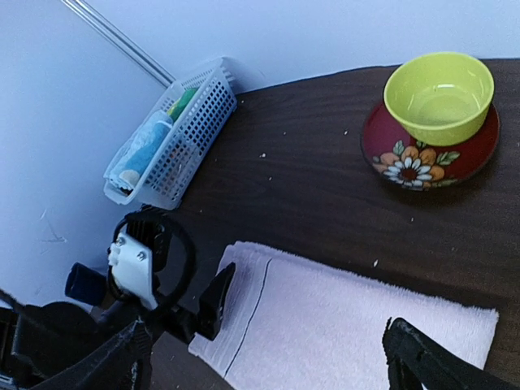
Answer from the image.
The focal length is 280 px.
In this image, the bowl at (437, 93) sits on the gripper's right.
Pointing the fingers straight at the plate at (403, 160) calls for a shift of 14 centimeters to the right and 1 centimeter up.
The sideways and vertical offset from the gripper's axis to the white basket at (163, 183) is 18 centimeters to the left and 8 centimeters down.
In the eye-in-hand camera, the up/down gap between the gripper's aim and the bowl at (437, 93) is 9 centimeters up.
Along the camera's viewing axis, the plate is 26 centimeters out.
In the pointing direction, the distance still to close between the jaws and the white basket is 37 centimeters.
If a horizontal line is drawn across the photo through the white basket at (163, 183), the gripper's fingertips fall below it.
